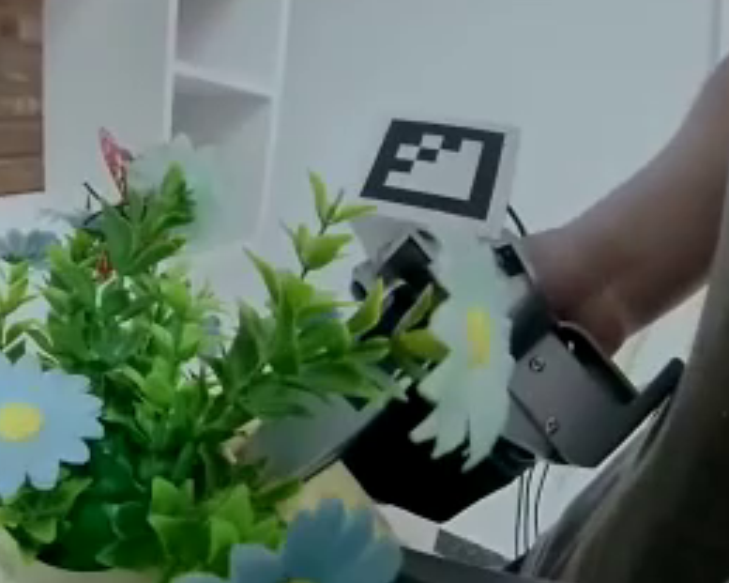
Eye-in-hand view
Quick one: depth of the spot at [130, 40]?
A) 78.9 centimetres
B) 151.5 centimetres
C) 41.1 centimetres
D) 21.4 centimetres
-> C
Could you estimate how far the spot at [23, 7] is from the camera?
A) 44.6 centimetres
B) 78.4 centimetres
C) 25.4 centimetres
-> A
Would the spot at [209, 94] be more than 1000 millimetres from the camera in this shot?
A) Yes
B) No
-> B
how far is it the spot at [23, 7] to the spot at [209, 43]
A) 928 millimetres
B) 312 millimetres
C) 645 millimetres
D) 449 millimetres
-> B
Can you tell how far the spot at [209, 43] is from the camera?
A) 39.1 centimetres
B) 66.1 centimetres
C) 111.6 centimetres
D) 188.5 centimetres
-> B
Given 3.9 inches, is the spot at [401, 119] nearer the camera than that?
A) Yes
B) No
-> B
